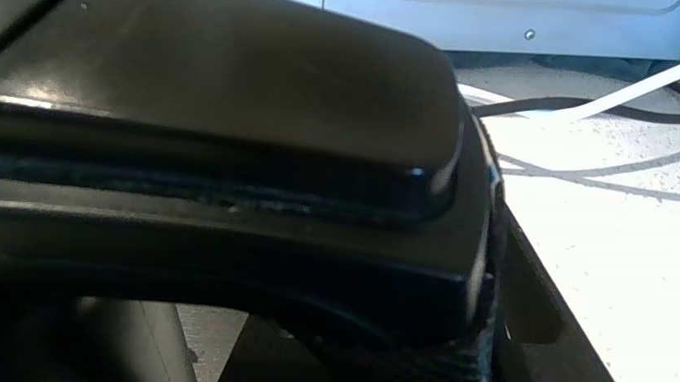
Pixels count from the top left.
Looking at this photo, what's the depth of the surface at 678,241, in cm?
about 30.6cm

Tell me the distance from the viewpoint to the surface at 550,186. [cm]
about 32.9cm

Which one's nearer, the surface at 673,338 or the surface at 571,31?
the surface at 673,338

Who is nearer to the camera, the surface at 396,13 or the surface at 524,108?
the surface at 524,108

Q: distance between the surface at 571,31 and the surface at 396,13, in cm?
about 14.1cm

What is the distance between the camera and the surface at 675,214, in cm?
about 32.4cm

